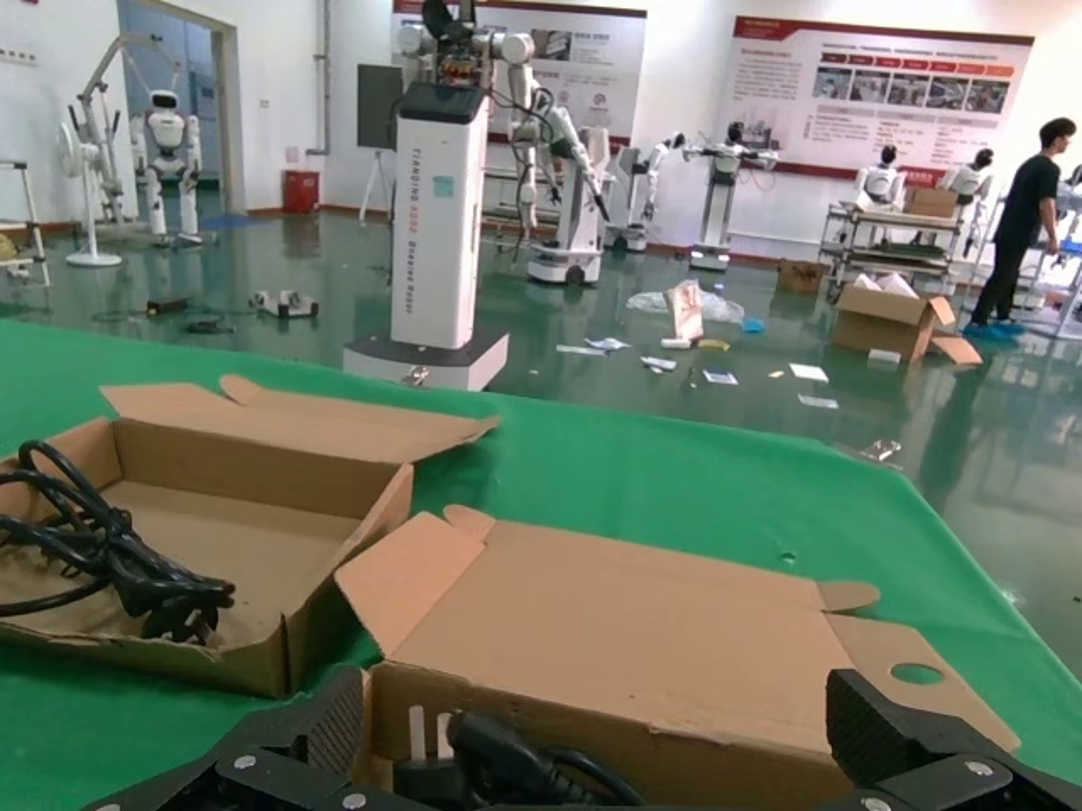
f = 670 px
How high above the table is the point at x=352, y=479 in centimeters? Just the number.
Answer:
3.1
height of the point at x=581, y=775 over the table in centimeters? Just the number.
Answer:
3.2
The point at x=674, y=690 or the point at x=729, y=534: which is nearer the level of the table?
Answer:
point at x=729, y=534
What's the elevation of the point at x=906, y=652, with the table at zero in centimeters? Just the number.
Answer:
2.5
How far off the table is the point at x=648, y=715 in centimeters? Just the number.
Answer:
4.7
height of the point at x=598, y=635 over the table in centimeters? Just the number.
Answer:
3.4
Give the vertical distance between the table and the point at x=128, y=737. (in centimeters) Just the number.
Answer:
0.0
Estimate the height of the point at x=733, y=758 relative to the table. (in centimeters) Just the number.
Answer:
4.3
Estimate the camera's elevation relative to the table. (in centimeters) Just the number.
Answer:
26.4
